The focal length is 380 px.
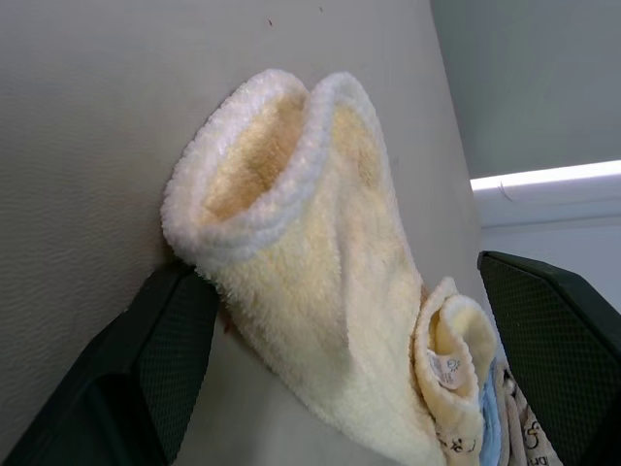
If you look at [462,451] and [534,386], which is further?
[462,451]

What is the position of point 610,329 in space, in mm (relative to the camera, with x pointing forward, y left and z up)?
(62, -50, -16)

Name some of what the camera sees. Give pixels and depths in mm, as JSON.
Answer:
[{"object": "towel", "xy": [320, 292], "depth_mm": 95}]

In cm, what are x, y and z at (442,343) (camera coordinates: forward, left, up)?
(21.8, -7.6, -6.2)

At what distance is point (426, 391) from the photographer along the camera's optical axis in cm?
18.9

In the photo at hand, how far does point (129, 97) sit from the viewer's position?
81mm

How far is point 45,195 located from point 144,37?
44 millimetres

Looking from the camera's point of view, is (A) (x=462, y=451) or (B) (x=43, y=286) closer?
(B) (x=43, y=286)

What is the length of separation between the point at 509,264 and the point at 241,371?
0.235 feet

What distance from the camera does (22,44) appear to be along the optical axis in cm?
6.6

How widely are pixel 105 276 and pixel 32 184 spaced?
0.02 metres

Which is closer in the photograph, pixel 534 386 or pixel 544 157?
pixel 534 386

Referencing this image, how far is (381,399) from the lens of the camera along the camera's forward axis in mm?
149

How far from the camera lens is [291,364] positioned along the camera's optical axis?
10.8 cm

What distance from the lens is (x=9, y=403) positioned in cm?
6.1

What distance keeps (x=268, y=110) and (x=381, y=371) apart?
11.3 centimetres

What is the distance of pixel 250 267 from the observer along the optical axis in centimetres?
7.8

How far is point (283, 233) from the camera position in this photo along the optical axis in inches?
3.13
